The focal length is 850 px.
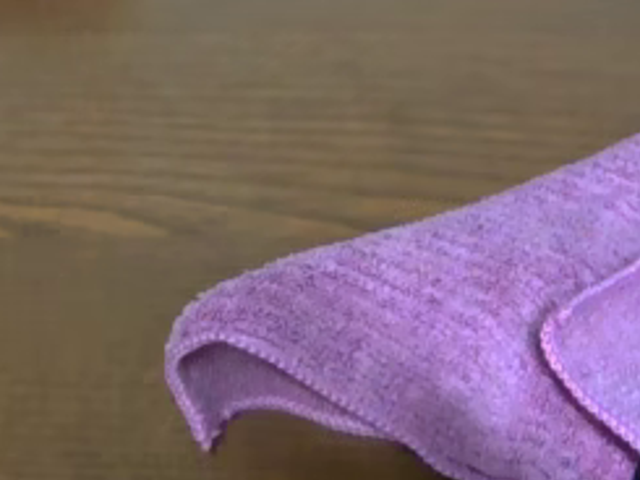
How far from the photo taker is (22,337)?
0.934ft

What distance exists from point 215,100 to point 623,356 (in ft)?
0.66

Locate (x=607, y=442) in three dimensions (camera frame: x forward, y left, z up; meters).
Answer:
(0.258, -0.081, -0.057)

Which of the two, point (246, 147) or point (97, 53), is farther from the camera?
point (97, 53)

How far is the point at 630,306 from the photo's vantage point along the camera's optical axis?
296mm

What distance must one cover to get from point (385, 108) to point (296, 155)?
5.1 cm

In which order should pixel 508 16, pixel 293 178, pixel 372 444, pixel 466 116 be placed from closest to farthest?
pixel 372 444, pixel 293 178, pixel 466 116, pixel 508 16

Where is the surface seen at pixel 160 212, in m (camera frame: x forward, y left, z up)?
(0.330, 0.063, 0.011)

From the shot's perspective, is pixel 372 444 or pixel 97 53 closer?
pixel 372 444

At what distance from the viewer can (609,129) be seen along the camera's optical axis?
1.237 feet

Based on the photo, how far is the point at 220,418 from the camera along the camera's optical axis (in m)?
0.26

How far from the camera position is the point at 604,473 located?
252mm

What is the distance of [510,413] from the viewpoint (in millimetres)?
259

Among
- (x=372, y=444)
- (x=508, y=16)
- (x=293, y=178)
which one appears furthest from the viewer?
(x=508, y=16)

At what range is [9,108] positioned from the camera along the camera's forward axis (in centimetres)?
37.2

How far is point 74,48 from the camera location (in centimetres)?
40.7

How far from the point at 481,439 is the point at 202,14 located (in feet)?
0.89

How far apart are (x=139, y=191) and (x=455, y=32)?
0.19 m

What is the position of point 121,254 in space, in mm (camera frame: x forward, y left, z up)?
(314, 75, -5)

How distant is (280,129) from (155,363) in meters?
0.13

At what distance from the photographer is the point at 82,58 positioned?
1.318 feet

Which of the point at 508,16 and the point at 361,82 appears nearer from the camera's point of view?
the point at 361,82

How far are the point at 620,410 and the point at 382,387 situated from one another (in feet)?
0.22
